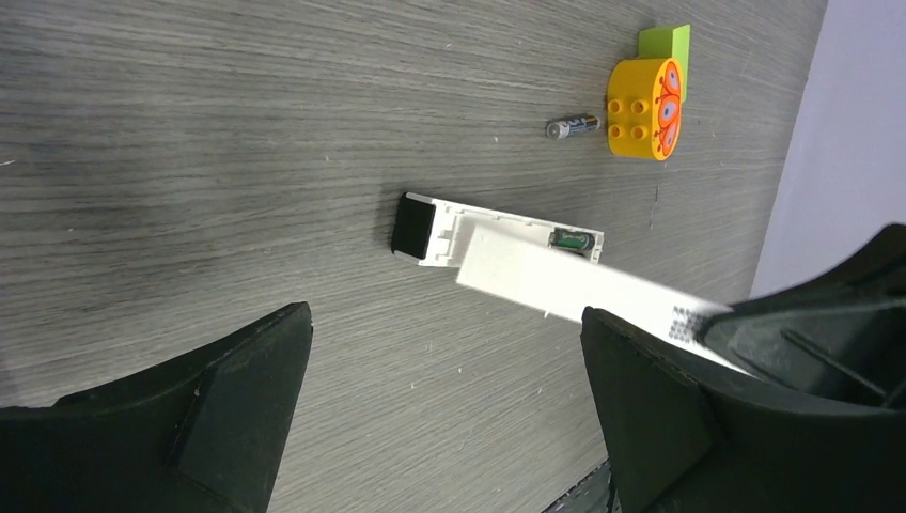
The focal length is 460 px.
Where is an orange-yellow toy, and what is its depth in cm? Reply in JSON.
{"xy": [646, 79], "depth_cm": 27.9}
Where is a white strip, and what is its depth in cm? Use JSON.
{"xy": [527, 273], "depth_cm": 20.6}
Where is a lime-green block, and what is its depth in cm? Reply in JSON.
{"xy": [661, 40], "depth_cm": 29.6}
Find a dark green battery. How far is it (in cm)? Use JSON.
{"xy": [577, 241], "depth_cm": 27.1}
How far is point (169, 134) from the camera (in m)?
0.144
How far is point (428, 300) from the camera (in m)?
0.239
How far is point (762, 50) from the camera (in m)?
0.466
